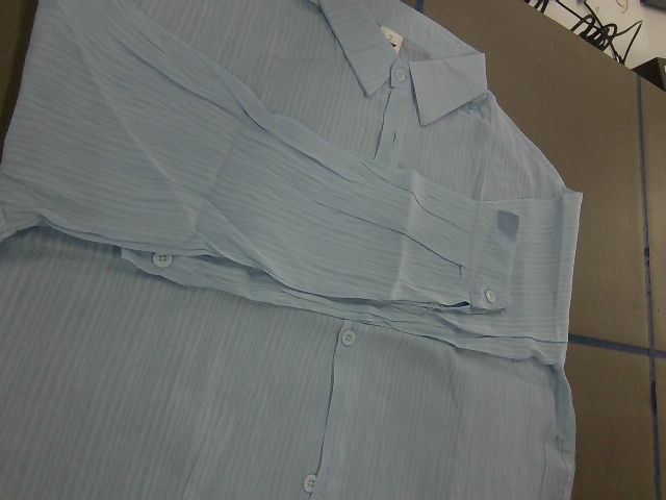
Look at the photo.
what is distance of the point at 484,217 to the camera
(in meters) Tell me briefly. -> 0.495 metres.
the point at 181,198 vs the point at 606,480, which is further away
Tell me briefly. -> The point at 606,480.
what's the real distance the point at 181,198 to the point at 144,265
(in meters) Tell me briefly. -> It comes to 0.054 metres.
Camera-to-point at 36,400 range (meters)? Tell me briefly. -> It's roughly 0.284 metres from the lens.
What depth does the camera see the point at 145,381 at (meters)? Tell me briefly. -> I'd say 0.316 metres.
Camera-to-point at 144,265 range (meters)? Tell me briefly. -> 0.325 metres from the camera.
